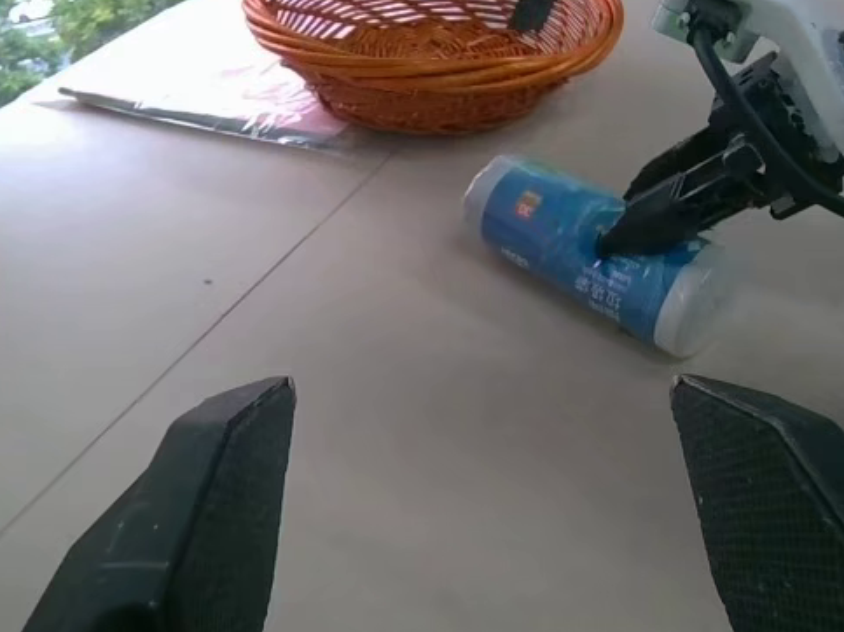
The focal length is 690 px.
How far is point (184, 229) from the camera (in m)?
0.434
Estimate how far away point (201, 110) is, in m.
0.529
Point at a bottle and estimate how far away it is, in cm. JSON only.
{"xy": [535, 215], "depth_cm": 34.5}
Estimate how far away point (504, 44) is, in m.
0.537
